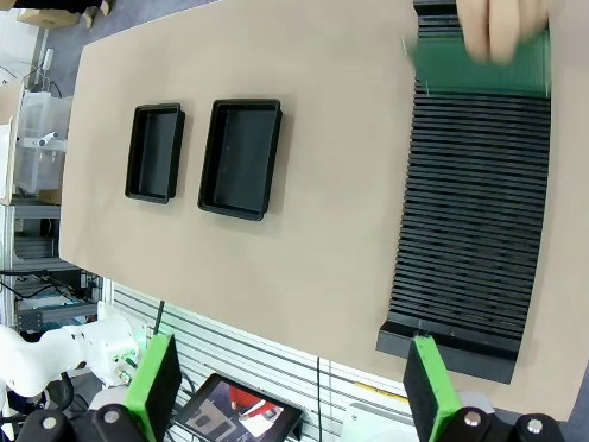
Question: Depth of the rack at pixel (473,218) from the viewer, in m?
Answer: 0.483m from the camera.

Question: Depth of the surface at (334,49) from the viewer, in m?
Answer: 0.610m from the camera.

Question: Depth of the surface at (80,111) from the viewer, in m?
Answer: 1.006m from the camera.

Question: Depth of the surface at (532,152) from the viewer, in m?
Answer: 0.443m from the camera.

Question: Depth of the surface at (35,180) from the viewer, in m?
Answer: 1.938m from the camera.

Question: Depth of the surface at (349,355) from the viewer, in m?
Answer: 0.594m from the camera.

